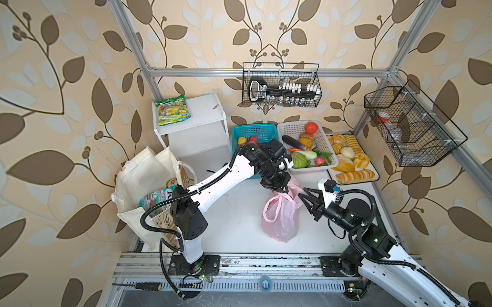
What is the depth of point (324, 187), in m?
0.589
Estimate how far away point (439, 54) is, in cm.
70.9
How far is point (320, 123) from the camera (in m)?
1.150
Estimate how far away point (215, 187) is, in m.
0.472
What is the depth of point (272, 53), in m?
0.879
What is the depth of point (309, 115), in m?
1.155
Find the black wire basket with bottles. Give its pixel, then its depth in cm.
(264, 85), 82.7 cm
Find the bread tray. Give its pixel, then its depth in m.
(354, 166), 1.032 m
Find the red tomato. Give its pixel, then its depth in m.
(311, 127), 1.112 m
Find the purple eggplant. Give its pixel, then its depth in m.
(297, 144), 1.109 m
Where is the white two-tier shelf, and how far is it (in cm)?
(186, 125), 80.4 cm
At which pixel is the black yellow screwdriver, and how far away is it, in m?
(151, 286), 0.689 m
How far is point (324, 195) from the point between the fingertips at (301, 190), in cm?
10.9
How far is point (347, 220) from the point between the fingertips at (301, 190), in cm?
17.9
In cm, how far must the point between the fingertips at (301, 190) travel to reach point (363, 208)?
21.0
